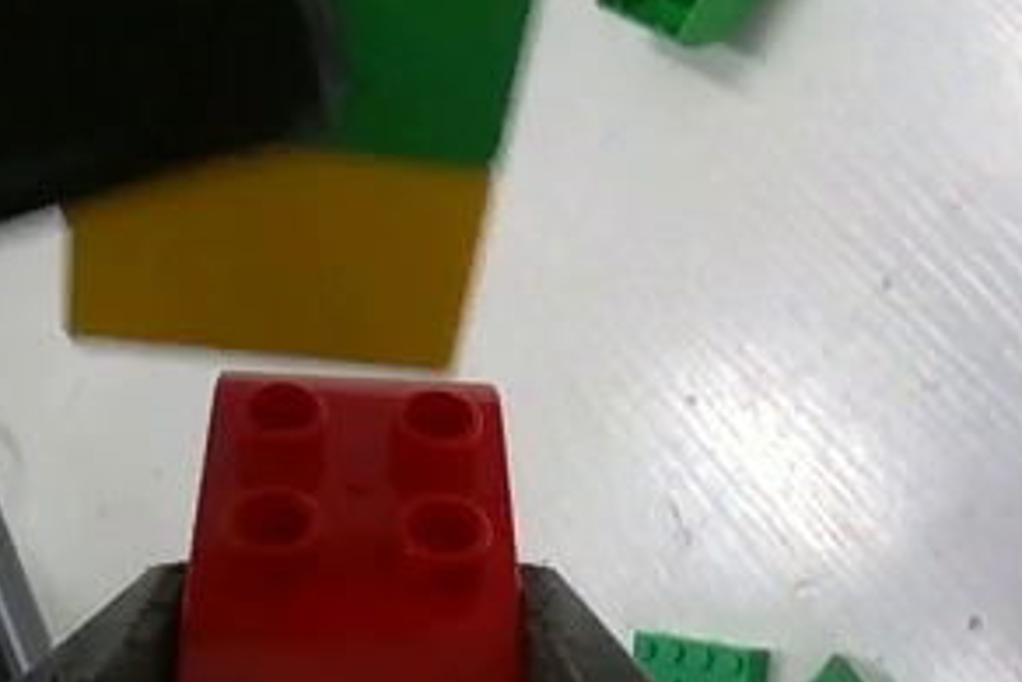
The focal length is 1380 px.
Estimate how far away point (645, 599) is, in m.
0.347
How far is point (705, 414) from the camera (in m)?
0.341
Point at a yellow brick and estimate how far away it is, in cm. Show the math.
Location: (278, 250)
Opposite edges: (73, 230), (470, 269)
Size in the image = √((470 - 73)² + (269 - 230)²) = 399 px
True size ≈ 2.8 cm
Depth = focal length × true size / size in the image = 1380 × 2.8 / 399 = 9.7 cm
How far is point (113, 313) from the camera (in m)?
0.101
